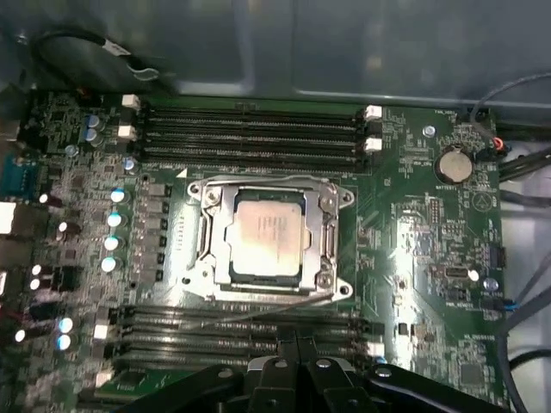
(1) Between the point at <243, 153> and the green motherboard at <430, 259>, how far is it? I need it in metres. Digits only. Answer 'absent' if you can't see it.
Solution: 0.132
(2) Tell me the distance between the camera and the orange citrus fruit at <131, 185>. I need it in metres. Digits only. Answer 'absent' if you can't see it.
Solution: absent
